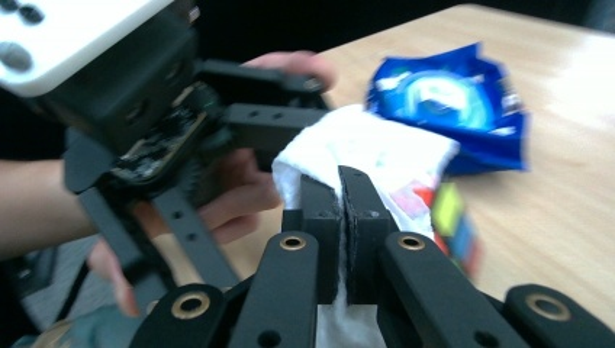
Query: Please report the distance between the lens and the spot at pixel (572,332). Measure in cm.
Result: ~4.9 cm
Query: What distance separates the spot at pixel (95,74) from the white wet wipe located at (363,155) in cm?
Result: ~7.9 cm
Query: How much distance separates the camera from the white wet wipe located at (363,155) in cm?
Result: ~10.4 cm
